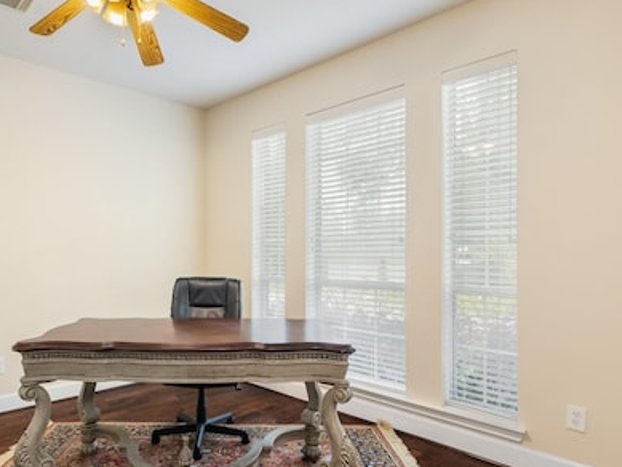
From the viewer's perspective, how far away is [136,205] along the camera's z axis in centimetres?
363

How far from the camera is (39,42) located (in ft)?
8.72

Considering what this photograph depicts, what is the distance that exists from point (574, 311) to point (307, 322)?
1313mm

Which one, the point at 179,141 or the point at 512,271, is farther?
the point at 179,141

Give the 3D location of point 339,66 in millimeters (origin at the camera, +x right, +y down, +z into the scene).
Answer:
(180, -1253, 3267)

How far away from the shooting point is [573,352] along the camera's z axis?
7.64 ft

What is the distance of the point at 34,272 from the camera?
9.56ft

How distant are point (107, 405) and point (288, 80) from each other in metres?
3.01

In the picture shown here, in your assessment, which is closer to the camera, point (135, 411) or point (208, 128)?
point (135, 411)

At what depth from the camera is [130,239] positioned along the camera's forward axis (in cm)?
357

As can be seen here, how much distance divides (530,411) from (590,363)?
0.39 metres

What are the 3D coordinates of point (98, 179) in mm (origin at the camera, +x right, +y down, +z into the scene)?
(-1848, -466, 3352)

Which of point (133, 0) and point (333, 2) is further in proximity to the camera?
point (333, 2)

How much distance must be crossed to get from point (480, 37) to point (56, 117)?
3028 mm

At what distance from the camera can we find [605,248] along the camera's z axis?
89.3 inches

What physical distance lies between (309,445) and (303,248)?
1585 mm

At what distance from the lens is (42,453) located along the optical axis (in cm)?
159

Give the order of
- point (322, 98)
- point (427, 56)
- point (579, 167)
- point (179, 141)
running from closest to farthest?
point (579, 167) < point (427, 56) < point (322, 98) < point (179, 141)

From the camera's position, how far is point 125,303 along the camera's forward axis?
138 inches

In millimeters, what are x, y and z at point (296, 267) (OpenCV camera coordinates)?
(-149, 290, 3500)

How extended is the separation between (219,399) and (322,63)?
2766 mm

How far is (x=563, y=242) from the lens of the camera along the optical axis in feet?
7.76

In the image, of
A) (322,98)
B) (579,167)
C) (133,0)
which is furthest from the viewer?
(322,98)
